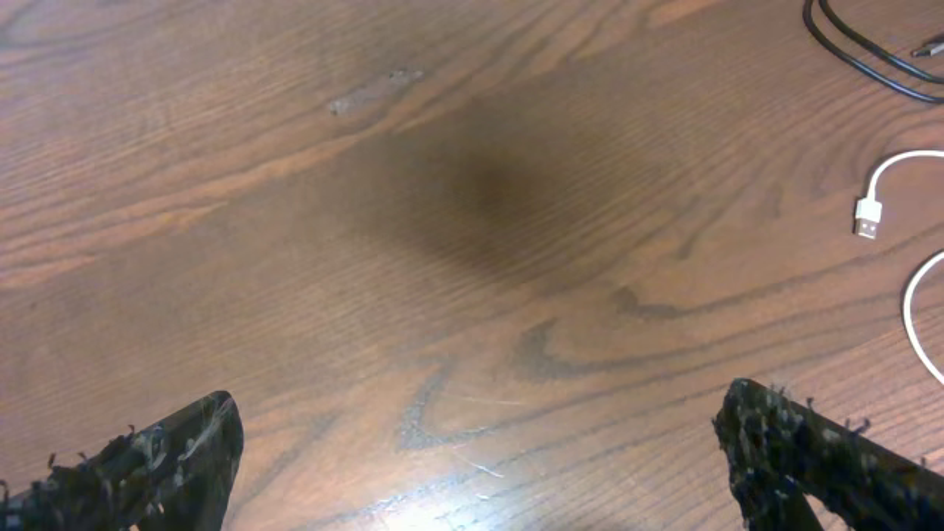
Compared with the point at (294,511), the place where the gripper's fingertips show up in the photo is higher.
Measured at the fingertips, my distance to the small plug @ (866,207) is 37.0 centimetres.
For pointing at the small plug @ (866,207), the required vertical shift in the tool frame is down.
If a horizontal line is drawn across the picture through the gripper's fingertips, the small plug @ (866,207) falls above it.
